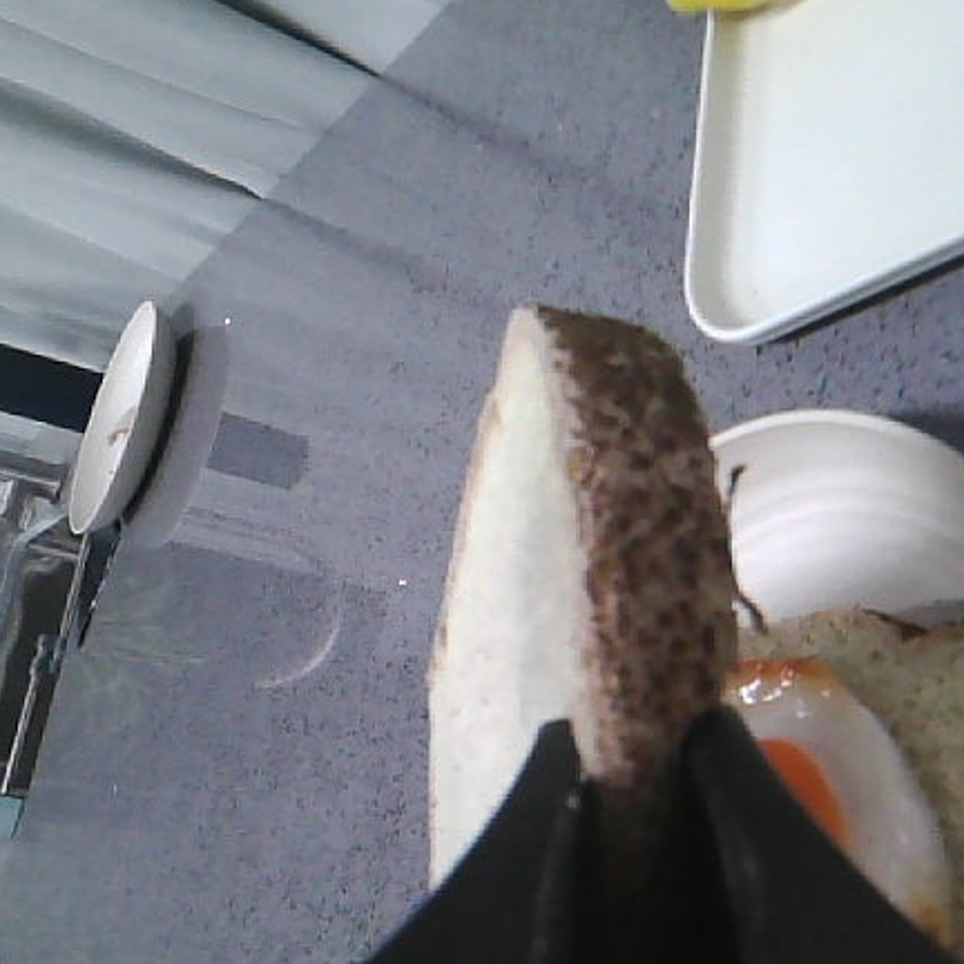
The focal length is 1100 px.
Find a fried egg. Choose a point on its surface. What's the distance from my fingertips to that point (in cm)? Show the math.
Where the fingertips would meet: at (657, 798), depth ≈ 11.7 cm
Fried egg: at (831, 750), depth ≈ 21.2 cm
Forward = object depth − fingertip depth = 21.2 − 11.7 = 9.5 cm
Right of the fingertips ≈ 3.6 cm
Down from the fingertips ≈ 1.7 cm
Distance = √(forward² + right² + down²) = √(9.5² + 3.6² + 1.7²) = 10.3 cm
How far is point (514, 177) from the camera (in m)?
0.475
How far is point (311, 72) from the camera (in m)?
0.716
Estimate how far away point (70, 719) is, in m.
0.893
